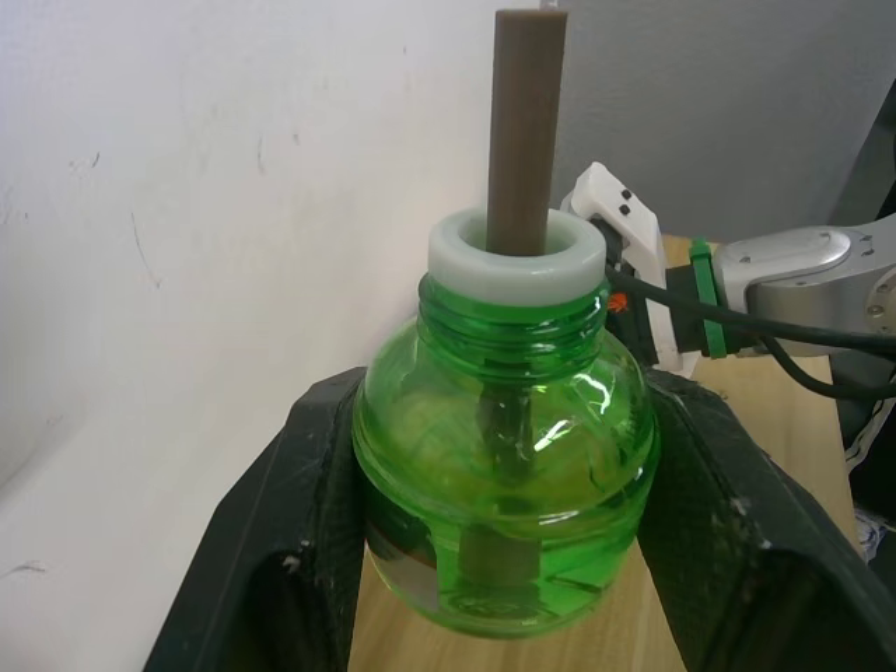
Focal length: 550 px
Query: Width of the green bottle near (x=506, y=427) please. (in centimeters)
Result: about 4.0 cm
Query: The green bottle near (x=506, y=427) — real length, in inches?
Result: about 2.3 in
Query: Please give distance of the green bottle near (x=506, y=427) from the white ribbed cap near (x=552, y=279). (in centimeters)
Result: about 1.9 cm
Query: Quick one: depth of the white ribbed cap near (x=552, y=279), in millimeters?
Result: about 62 mm
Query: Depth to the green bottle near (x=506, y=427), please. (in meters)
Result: about 0.067 m
